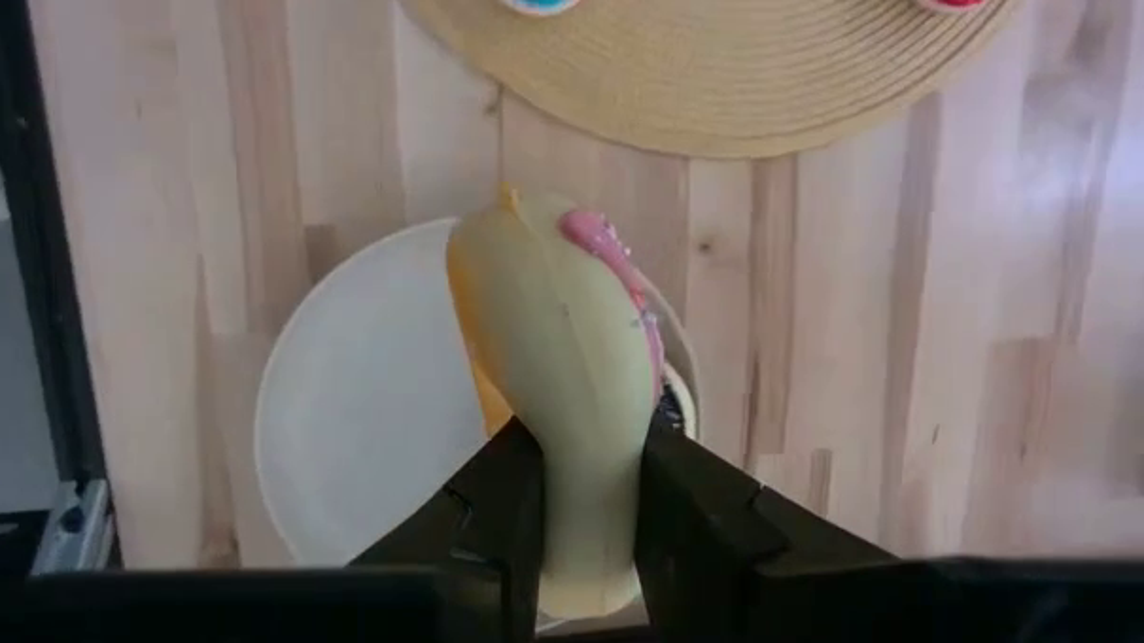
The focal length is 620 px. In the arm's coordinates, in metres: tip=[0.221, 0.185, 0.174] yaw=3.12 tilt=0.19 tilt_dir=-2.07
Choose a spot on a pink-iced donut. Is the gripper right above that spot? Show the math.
Pink-iced donut: at (558, 341)
Spot straight below the gripper: (595, 443)
Offset right in the image ≈ -0.008 m
Offset up in the image ≈ 0.021 m
Image right, in the arm's axes = (cos(yaw), sin(yaw)) = (cos(3.12), sin(3.12)) = (-1.000, 0.022)
Image up, in the arm's axes = (-sin(yaw), cos(yaw)) = (-0.022, -1.000)
Move = offset right × image right + offset up × image up = -0.008 × (-1.000, 0.022) + 0.021 × (-0.022, -1.000) = (0.008, -0.021) m
New position = tip + move = (0.221, 0.185) + (0.008, -0.021) = (0.229, 0.164) m
Distance to move = √(0.008² + (-0.021)²) = 0.022 m
Lined up (within 0.02 m)? 0.022 ≥ 0.02, so no
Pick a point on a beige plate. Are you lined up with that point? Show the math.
Beige plate: at (362, 428)
Spot straight below the gripper: (595, 443)
Offset right in the image ≈ -0.075 m
Offset up in the image ≈ -0.056 m, ignoring height (the point only appears above the landing spot because of the viewpoint)
Image right, in the arm's axes = (cos(yaw), sin(yaw)) = (cos(3.12), sin(3.12)) = (-1.000, 0.022)
Image up, in the arm's axes = (-sin(yaw), cos(yaw)) = (-0.022, -1.000)
Move = offset right × image right + offset up × image up = -0.075 × (-1.000, 0.022) + (-0.056) × (-0.022, -1.000) = (0.076, 0.054) m
New position = tip + move = (0.221, 0.185) + (0.076, 0.054) = (0.297, 0.239) m
Distance to move = √(0.076² + 0.054²) = 0.093 m
Lined up (within 0.02 m)? 0.093 ≥ 0.02, so no
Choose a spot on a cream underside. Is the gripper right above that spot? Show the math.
Cream underside: at (568, 456)
Spot straight below the gripper: (595, 443)
Offset right in the image ≈ -0.007 m
Offset up in the image ≈ 0.005 m, ignoring height (the point only appears below the landing spot because of the viewpoint)
Image right, in the arm's axes = (cos(yaw), sin(yaw)) = (cos(3.12), sin(3.12)) = (-1.000, 0.022)
Image up, in the arm's axes = (-sin(yaw), cos(yaw)) = (-0.022, -1.000)
Move = offset right × image right + offset up × image up = -0.007 × (-1.000, 0.022) + 0.005 × (-0.022, -1.000) = (0.007, -0.005) m
New position = tip + move = (0.221, 0.185) + (0.007, -0.005) = (0.228, 0.180) m
Distance to move = √(0.007² + (-0.005)²) = 0.009 m
Lined up (within 0.02 m)? 0.009 < 0.02, so yes
